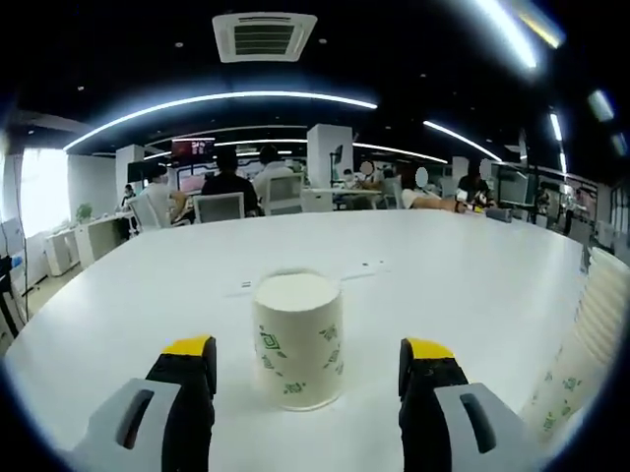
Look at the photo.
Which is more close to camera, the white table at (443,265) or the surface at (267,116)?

the white table at (443,265)

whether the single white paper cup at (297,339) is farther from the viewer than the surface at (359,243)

no

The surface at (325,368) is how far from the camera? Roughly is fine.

11 centimetres

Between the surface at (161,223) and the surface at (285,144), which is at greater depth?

the surface at (285,144)

